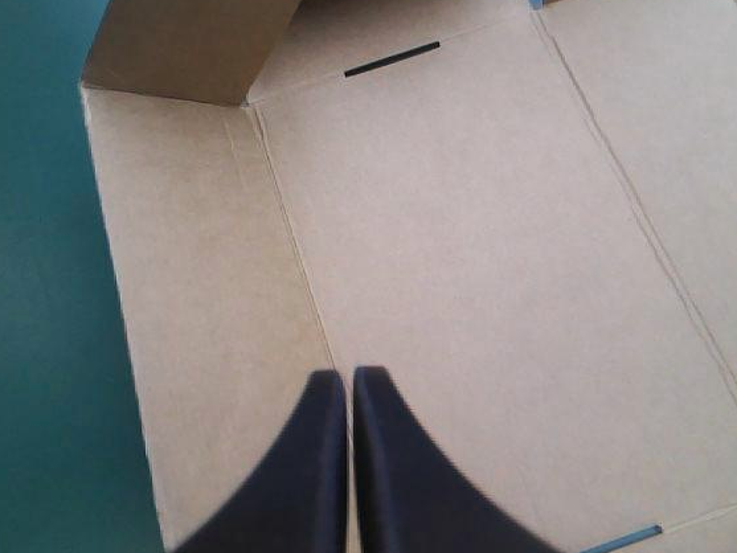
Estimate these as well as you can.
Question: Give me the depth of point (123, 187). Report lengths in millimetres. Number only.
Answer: 289

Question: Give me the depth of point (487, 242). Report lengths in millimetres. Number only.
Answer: 346

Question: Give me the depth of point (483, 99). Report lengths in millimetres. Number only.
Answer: 373

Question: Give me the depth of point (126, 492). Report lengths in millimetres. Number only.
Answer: 325

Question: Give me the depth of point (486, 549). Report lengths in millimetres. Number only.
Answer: 66

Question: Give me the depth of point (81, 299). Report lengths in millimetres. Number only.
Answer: 354

